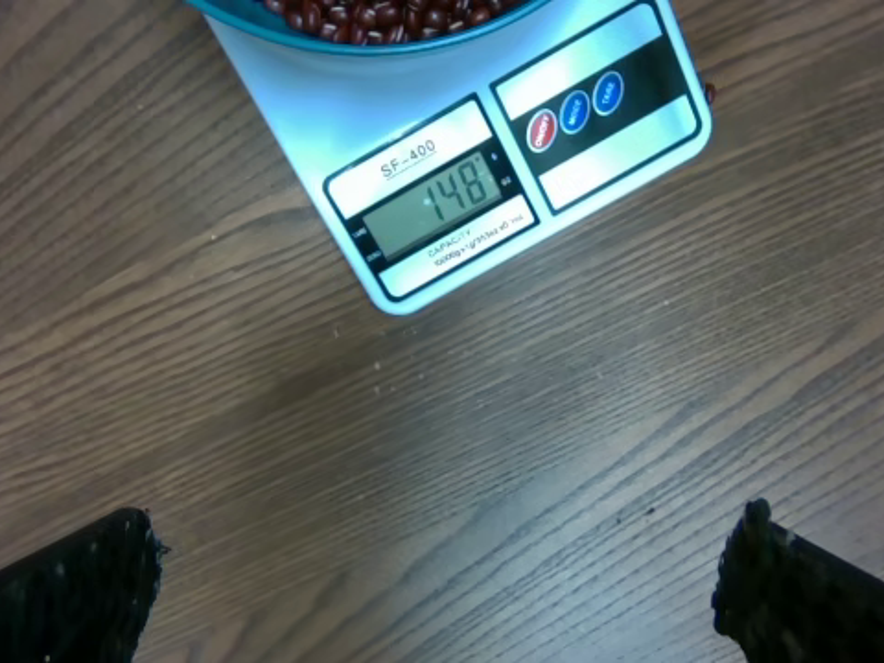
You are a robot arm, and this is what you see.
What distance separates the white scale at (606, 175) from the camera? I need it in cm. Number only.
24

For this frame, decide whether the end effector is aligned with the white scale at (606, 175) to within 3 centimeters.
nope

